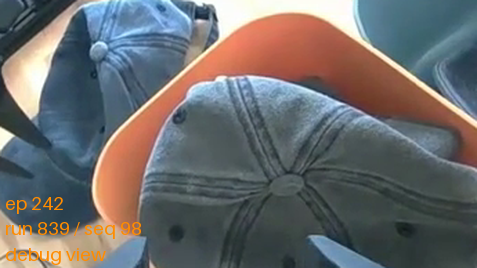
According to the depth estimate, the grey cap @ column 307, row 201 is 8.3 in from the camera.
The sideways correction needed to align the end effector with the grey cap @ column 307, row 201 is 1.7 in right.
